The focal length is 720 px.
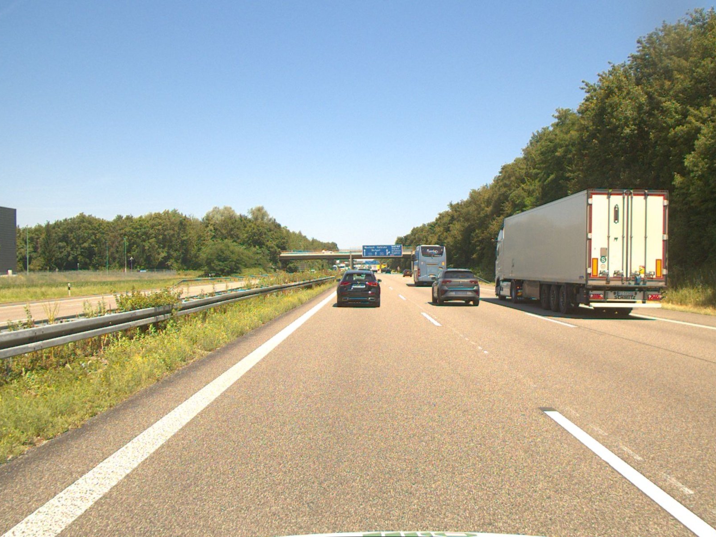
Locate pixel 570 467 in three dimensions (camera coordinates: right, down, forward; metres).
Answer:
(1.67, 1.49, 5.62)

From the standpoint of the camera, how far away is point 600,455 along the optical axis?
19.6 ft

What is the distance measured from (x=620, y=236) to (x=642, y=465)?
17.3 m

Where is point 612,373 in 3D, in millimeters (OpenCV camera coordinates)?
(3791, 1494, 10637)

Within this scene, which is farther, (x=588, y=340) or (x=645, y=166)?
(x=645, y=166)

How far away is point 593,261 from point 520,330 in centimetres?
536

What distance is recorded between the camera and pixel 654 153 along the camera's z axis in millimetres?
45724

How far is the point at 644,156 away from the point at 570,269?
24984 millimetres

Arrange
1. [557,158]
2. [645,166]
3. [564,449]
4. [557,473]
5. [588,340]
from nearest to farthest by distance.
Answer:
[557,473]
[564,449]
[588,340]
[645,166]
[557,158]

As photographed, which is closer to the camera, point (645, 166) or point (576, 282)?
point (576, 282)

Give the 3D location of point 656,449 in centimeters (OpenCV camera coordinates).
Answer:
(258, 150, 617)

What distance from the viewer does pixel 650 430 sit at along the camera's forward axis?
6.92m

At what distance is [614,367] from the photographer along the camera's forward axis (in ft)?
37.3

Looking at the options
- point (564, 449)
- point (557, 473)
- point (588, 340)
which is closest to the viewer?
point (557, 473)

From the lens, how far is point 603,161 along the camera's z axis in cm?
4909

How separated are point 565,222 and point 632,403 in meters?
17.8

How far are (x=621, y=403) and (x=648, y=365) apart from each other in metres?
3.92

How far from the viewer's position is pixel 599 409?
800 cm

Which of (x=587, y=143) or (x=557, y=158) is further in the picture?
(x=557, y=158)

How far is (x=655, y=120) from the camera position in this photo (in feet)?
145

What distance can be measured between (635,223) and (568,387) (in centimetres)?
1398

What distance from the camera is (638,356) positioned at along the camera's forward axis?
12.9 m

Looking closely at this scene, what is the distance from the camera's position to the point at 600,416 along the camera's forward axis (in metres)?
7.58
